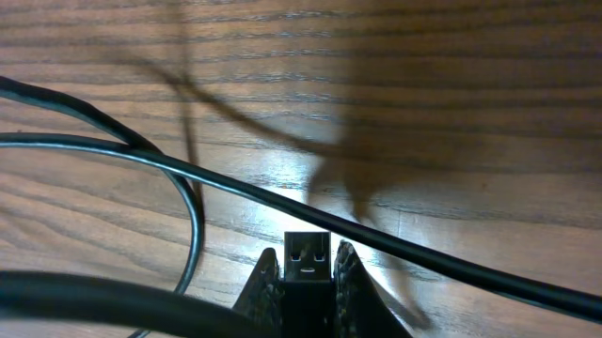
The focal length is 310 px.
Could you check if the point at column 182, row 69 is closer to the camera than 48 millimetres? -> no
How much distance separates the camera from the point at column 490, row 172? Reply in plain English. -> The distance from the camera to the point at column 490, row 172 is 93 millimetres.
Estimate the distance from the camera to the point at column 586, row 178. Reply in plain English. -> The range from the camera to the point at column 586, row 178 is 87 millimetres.
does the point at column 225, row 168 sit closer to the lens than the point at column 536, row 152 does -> no
